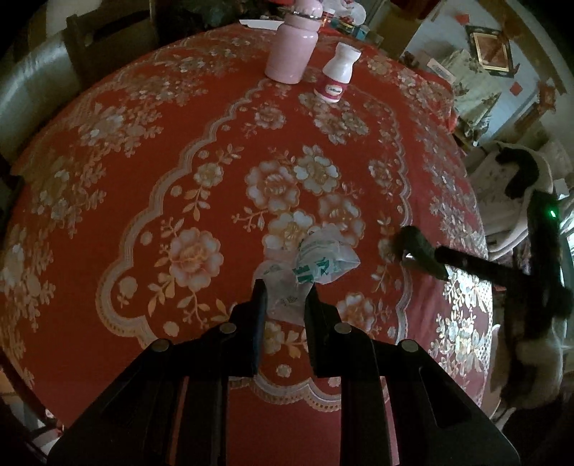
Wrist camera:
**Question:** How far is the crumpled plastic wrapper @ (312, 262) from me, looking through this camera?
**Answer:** 0.11 m

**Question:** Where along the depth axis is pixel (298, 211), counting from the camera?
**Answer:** 0.21 m

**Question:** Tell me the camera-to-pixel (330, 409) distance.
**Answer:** 0.14 m

